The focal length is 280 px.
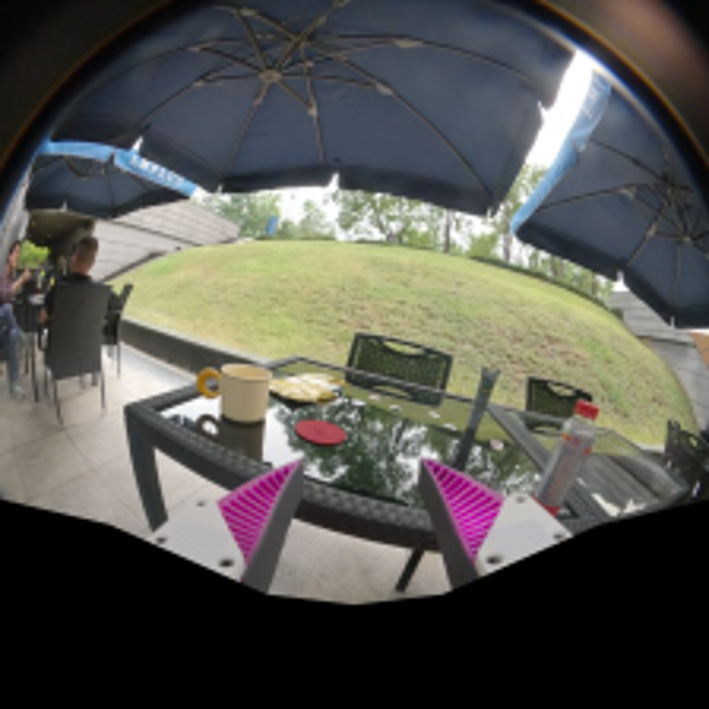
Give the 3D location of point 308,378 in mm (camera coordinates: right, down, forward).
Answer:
(-133, 70, 790)

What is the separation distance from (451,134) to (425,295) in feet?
10.680

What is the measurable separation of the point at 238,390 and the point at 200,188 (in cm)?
263.2

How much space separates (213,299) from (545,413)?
481.8 centimetres

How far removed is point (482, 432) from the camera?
2.092 feet

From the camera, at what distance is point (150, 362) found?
8.382 feet

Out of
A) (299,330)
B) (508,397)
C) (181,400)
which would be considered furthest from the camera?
(299,330)

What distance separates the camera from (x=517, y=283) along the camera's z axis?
14.576 ft

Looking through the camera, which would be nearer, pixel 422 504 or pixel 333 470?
pixel 422 504

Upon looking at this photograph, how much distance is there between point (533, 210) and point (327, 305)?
10.769ft

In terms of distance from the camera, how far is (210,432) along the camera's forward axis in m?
0.369

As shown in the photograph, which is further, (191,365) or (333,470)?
(191,365)

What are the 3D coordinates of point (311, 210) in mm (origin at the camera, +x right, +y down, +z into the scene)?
(-893, -2967, 5144)

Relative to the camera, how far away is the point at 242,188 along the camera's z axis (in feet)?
6.983

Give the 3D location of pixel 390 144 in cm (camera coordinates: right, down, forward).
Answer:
(25.1, -146.8, 150.8)

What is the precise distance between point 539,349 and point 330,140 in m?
4.087

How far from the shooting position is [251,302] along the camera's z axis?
14.005 ft

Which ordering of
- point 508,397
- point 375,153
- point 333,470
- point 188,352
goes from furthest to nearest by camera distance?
point 508,397
point 188,352
point 375,153
point 333,470

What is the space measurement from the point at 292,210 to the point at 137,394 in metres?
4.845

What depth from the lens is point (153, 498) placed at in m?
0.363

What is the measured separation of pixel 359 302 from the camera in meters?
4.256

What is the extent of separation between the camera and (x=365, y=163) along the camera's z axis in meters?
1.775

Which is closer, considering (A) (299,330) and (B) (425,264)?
(A) (299,330)
